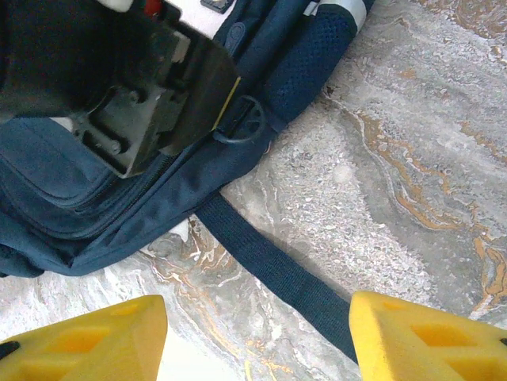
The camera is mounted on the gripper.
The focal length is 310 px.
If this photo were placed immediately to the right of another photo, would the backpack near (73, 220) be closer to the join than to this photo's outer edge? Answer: Yes
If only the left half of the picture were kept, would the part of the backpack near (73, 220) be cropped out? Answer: No
